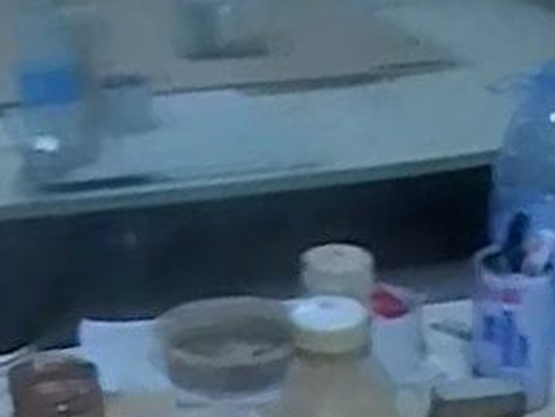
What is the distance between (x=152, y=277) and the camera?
157.2 cm

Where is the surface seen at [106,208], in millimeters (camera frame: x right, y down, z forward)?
(-205, 0, 1496)

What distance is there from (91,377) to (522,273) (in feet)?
1.064

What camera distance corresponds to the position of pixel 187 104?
1.677 m

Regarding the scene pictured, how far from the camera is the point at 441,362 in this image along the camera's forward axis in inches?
41.14

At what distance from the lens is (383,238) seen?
168.9 cm

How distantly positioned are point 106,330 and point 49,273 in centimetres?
41.7

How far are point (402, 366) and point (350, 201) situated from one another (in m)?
0.592

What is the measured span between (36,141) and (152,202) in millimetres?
195

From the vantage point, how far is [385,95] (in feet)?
5.580

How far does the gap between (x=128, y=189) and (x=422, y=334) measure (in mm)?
556

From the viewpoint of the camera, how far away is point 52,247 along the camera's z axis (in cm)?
151.5

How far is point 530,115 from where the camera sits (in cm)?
98.6

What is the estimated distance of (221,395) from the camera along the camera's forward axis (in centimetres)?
98.3

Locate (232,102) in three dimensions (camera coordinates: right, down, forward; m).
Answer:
(-0.063, -0.146, 1.720)

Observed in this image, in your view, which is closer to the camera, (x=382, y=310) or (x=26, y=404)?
(x=26, y=404)

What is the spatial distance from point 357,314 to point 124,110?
105.0 cm

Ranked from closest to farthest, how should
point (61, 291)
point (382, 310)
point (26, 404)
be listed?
1. point (26, 404)
2. point (382, 310)
3. point (61, 291)

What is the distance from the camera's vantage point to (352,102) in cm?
162.8

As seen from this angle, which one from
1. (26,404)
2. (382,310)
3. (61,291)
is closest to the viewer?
(26,404)

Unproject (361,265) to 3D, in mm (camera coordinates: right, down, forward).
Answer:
(47, 32, 692)

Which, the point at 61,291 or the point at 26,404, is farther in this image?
the point at 61,291
